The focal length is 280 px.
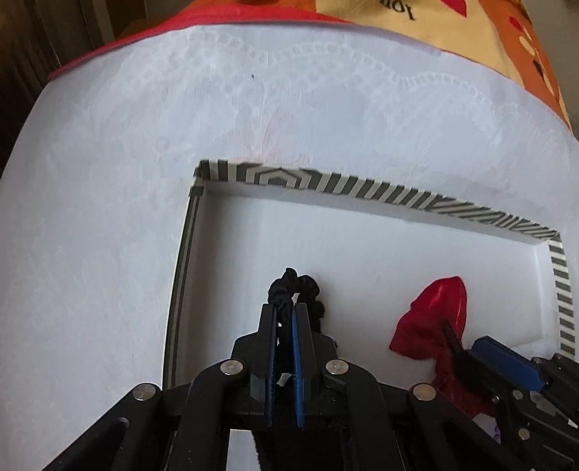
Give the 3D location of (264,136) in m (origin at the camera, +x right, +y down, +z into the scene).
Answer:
(-0.015, -0.063, 0.171)

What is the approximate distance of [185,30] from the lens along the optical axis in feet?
0.520

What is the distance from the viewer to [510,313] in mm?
182

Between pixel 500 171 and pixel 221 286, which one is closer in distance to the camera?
pixel 221 286

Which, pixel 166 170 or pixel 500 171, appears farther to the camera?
pixel 500 171

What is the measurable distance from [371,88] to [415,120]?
0.041 m

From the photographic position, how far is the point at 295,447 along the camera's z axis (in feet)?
0.345

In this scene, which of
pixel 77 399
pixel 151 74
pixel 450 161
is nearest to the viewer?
pixel 77 399

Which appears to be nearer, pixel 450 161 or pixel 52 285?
pixel 52 285

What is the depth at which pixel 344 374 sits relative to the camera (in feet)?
0.249

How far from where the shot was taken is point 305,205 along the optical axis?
0.178m

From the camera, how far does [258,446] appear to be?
0.354 feet

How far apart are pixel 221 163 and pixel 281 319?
8.5 centimetres

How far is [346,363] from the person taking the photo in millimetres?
81

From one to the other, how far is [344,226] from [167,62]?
0.170 metres

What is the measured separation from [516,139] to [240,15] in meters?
0.279

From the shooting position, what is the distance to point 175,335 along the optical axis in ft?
0.378

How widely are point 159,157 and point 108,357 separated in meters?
0.126

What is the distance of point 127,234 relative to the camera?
0.491ft

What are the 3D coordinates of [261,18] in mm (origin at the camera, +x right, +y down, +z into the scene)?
(-20, -163, 165)

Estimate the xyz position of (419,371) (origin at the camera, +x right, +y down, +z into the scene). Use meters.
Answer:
(0.085, 0.088, 0.154)

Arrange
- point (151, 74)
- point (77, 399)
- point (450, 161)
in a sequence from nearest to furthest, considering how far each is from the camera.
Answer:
point (77, 399), point (151, 74), point (450, 161)

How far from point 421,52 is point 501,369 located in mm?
248
